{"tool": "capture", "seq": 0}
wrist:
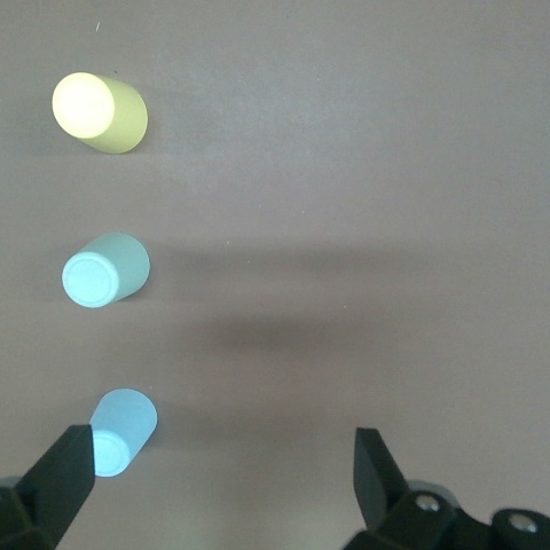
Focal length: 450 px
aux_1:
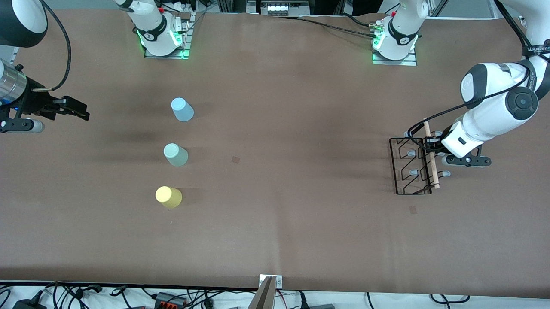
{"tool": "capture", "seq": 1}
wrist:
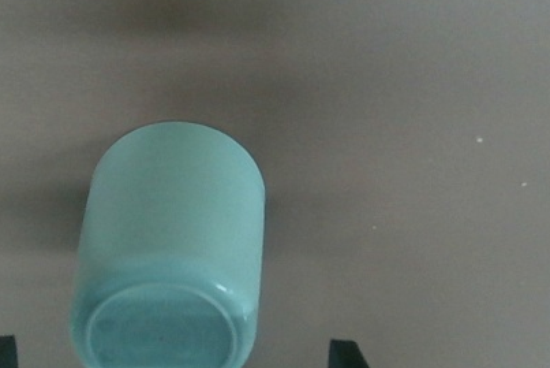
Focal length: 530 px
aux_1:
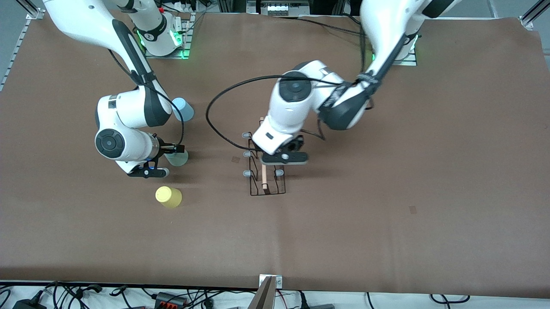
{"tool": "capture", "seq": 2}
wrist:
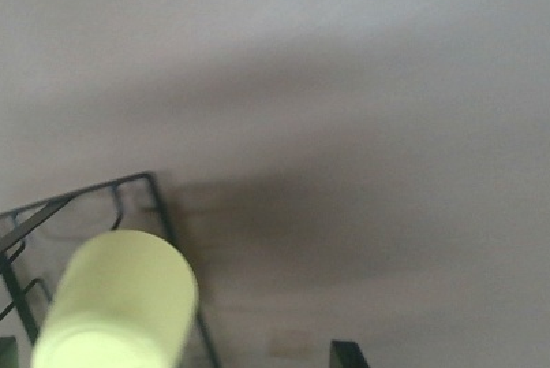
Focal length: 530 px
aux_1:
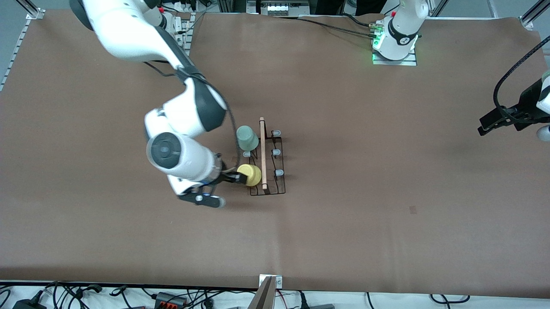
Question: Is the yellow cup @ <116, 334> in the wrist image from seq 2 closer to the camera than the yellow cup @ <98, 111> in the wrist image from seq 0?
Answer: Yes.

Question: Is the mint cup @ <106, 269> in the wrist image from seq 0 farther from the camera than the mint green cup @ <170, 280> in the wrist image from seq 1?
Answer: Yes.

